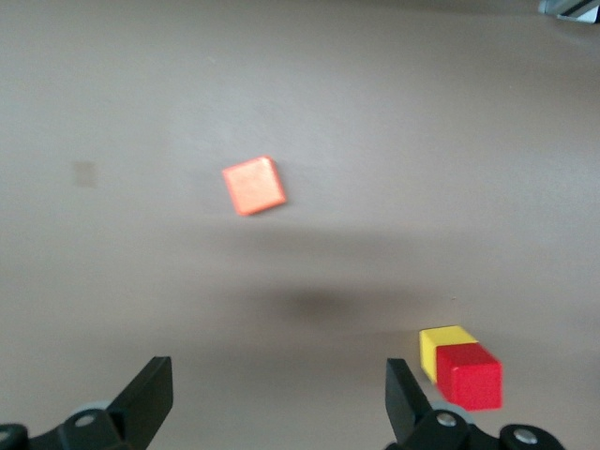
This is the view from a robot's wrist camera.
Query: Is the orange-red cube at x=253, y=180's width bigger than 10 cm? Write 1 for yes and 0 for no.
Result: 0
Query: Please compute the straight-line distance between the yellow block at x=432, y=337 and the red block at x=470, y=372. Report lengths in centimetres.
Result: Somewhere around 6.7 cm.
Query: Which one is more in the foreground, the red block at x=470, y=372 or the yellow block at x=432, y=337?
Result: The red block, by the look of it.
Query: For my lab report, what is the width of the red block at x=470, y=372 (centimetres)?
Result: Around 6.4 cm across.
